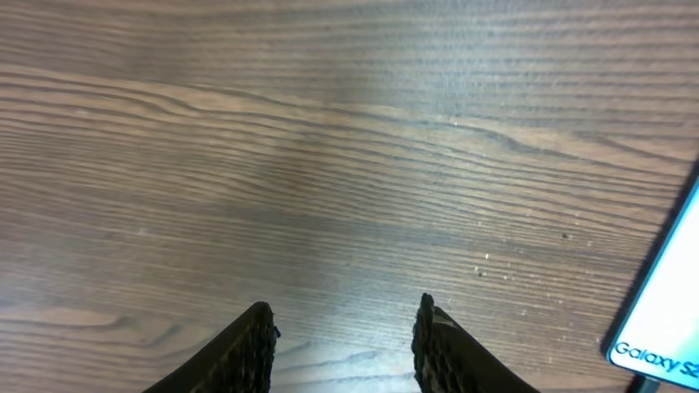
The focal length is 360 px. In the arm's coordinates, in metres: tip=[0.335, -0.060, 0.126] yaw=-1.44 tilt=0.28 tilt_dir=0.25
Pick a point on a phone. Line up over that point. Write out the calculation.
Phone: pixel (653, 348)
Spot straight below the gripper: (356, 212)
Error right in the image ≈ 0.197 m
Error up in the image ≈ -0.085 m
Image right, in the arm's axes = (cos(yaw), sin(yaw)) = (cos(-1.44), sin(-1.44)) = (0.130, -0.991)
Image up, in the arm's axes = (-sin(yaw), cos(yaw)) = (0.991, 0.130)
Move = error right × image right + error up × image up = 0.197 × (0.130, -0.991) + (-0.085) × (0.991, 0.130) = (-0.059, -0.206) m
Goal = tip + move = (0.335, -0.060) + (-0.059, -0.206) = (0.276, -0.266) m
Length of the move = √((-0.059)² + (-0.206)²) = 0.214 m
Lined up before moving (within 0.02 m)? 0.214 ≥ 0.02, so no
